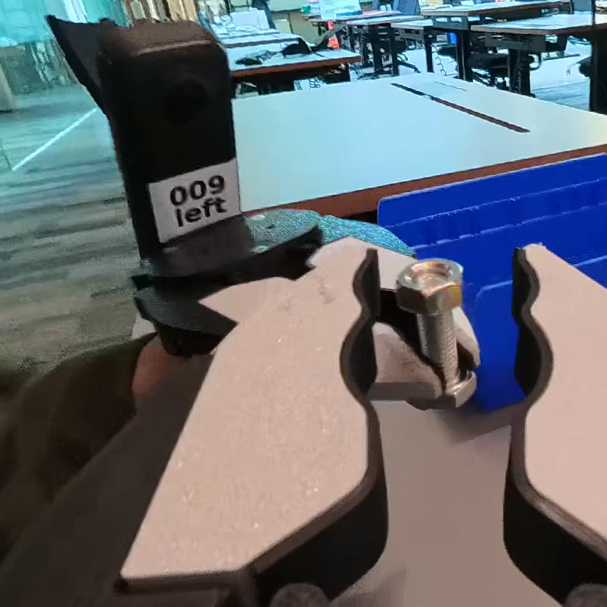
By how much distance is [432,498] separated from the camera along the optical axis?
329mm

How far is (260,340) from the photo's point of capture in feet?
0.33

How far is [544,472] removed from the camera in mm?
69

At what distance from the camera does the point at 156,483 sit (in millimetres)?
80

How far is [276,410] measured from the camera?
0.09 m

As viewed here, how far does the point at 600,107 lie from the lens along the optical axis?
297.3 cm

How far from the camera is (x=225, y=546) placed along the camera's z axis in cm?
7.0

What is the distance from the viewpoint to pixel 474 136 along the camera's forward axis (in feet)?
3.00

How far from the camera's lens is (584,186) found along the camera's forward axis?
52.5cm
